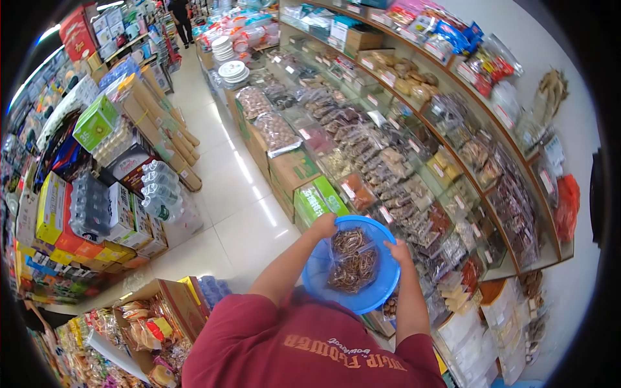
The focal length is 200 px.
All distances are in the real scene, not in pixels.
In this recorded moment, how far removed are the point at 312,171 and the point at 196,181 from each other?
3.970ft

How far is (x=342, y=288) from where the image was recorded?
0.697 meters

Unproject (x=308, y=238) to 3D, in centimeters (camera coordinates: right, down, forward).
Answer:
(1.6, 11.4, 56.1)

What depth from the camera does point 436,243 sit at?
32.20 inches

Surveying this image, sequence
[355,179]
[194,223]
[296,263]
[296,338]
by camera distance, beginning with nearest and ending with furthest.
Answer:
1. [296,338]
2. [296,263]
3. [355,179]
4. [194,223]

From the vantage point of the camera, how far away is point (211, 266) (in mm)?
1808

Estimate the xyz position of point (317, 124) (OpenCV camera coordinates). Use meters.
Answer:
(0.095, -0.479, 1.225)

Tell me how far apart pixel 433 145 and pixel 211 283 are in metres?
1.695

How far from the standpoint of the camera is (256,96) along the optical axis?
1.265 meters

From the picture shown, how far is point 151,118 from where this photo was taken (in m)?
1.073

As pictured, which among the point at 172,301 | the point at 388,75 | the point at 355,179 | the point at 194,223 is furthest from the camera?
the point at 194,223

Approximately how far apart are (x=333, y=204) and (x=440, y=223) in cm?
65.3

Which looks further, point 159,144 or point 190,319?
point 159,144

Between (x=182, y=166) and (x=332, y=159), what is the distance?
4.121 ft

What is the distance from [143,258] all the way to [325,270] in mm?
1808

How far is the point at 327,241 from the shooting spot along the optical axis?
74.2 cm

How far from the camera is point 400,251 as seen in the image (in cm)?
59.1

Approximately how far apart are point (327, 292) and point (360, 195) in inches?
22.16

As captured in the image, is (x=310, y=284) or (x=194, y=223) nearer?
(x=310, y=284)

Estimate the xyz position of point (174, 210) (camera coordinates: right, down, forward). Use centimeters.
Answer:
(-95.2, 8.3, 126.2)

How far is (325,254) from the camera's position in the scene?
0.733 m

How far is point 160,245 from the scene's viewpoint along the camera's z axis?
1.429m

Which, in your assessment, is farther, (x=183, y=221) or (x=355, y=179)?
(x=183, y=221)
